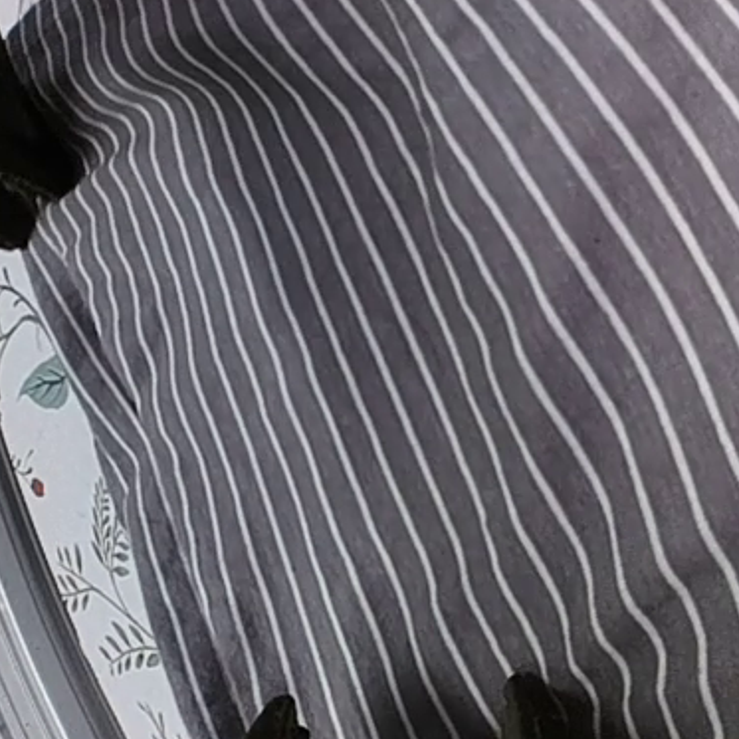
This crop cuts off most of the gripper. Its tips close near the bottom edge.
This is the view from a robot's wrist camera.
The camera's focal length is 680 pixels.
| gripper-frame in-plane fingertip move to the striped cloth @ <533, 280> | right 0.7 in, then up 2.4 in |
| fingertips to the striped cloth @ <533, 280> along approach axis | 1.0 in |
